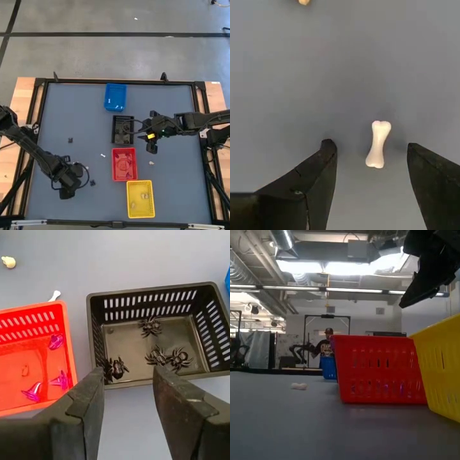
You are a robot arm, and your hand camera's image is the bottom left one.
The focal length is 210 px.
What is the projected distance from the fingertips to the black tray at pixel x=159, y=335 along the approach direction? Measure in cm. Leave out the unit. 16.8
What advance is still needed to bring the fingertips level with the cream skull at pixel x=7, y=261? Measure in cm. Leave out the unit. 24.7
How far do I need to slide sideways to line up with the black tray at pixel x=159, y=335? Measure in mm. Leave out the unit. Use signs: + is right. +59
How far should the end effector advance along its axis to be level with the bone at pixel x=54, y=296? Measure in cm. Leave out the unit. 21.0
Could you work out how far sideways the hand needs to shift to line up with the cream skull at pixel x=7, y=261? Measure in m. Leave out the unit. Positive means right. -0.164
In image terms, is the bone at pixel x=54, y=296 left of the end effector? yep
